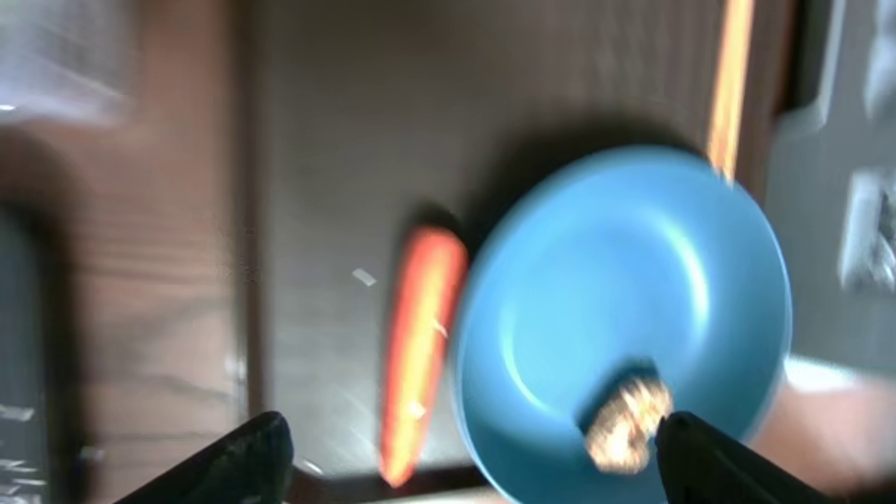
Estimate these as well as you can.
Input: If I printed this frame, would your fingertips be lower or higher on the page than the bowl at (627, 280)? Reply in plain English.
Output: In the frame, the fingertips appear lower than the bowl at (627, 280).
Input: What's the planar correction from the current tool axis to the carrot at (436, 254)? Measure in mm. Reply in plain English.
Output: The sideways and vertical offset from the gripper's axis to the carrot at (436, 254) is 19 millimetres to the left and 23 millimetres down.
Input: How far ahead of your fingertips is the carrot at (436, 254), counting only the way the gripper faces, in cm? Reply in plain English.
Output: Projected onto the approach axis, the distance from the fingertips to the carrot at (436, 254) comes to 13.9 centimetres.
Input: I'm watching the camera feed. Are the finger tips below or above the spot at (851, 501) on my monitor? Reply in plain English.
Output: In the image, the finger tips are above the spot at (851, 501).
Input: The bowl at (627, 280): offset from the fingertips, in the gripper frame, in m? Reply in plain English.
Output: Measured from the fingertips in the gripper's frame, the bowl at (627, 280) lies 0.091 metres to the right, 0.063 metres down and 0.188 metres forward.
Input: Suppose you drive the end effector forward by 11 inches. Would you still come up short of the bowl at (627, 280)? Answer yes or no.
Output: No
